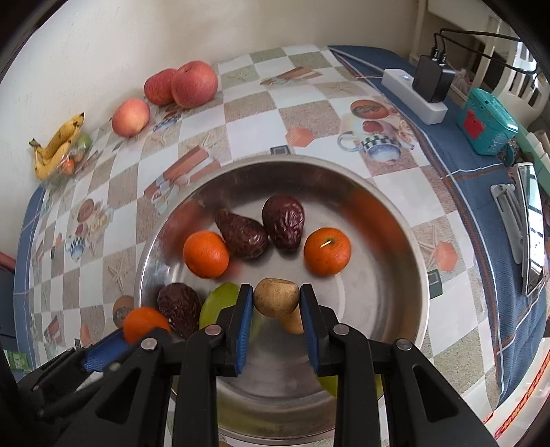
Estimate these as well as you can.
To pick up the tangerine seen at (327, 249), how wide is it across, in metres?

about 0.036 m

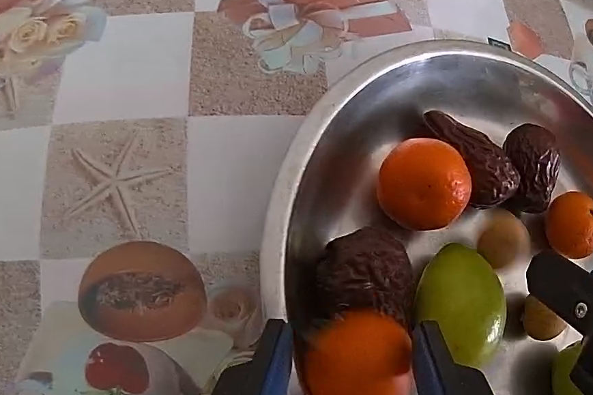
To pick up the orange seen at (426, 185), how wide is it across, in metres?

about 0.040 m

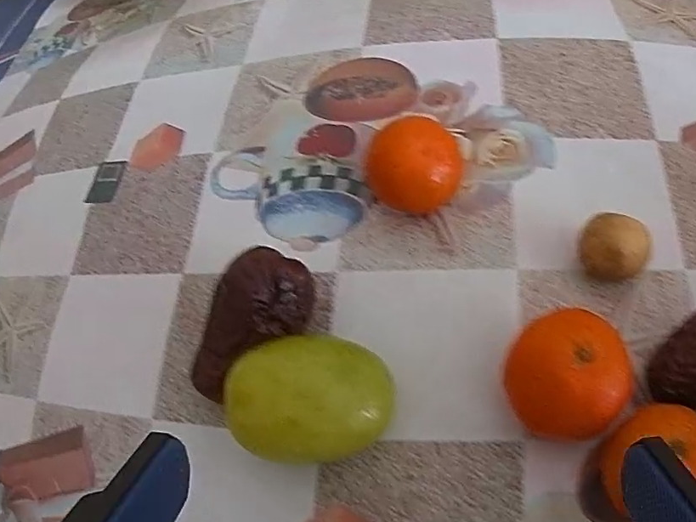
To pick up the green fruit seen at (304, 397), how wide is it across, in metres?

about 0.051 m

